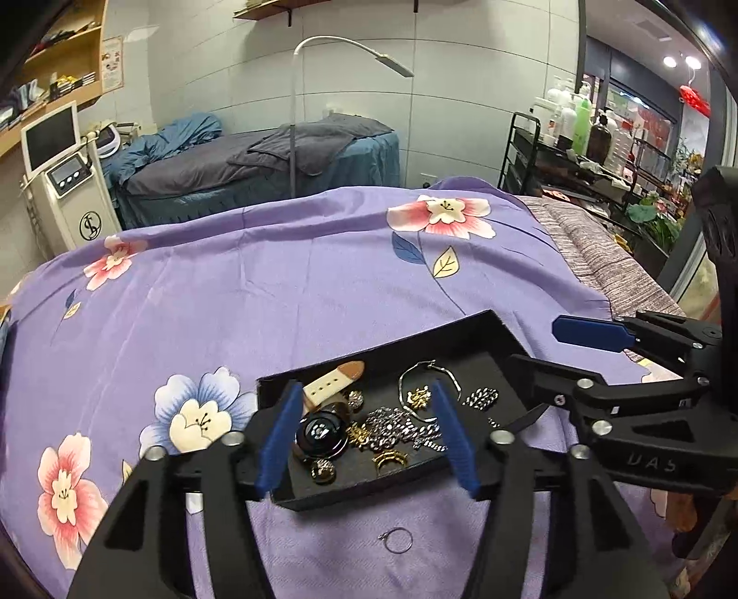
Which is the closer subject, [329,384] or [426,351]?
[329,384]

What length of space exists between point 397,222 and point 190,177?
97.1 cm

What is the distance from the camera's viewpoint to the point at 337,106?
1.144m

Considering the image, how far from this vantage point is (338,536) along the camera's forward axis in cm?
14.0

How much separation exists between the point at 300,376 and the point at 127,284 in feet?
1.240

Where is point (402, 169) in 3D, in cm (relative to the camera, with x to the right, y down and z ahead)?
(17.0, -70.4, 127.7)

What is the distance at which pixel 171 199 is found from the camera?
3.076ft

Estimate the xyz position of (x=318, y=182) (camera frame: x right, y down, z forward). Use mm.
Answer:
(-149, -382, 771)

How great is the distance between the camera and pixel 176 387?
0.734 feet

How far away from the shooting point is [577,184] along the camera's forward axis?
1.823 ft

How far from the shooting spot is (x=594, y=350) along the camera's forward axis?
0.229 metres

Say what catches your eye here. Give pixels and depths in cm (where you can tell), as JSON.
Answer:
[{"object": "black tray", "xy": [480, 330], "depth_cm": 22.8}, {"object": "massage bed", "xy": [258, 166], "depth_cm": 72.2}, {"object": "watch", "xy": [322, 433], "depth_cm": 18.9}, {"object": "white machine", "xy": [69, 184]}, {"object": "purple sheet", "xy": [277, 286], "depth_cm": 31.9}, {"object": "thin hoop earring", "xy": [398, 540]}]

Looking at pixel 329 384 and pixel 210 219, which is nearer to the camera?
pixel 329 384

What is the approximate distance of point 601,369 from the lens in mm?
205

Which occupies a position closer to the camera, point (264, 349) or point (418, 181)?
point (264, 349)

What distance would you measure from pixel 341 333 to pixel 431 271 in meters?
0.130

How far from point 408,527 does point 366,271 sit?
263mm

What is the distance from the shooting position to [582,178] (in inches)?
20.88
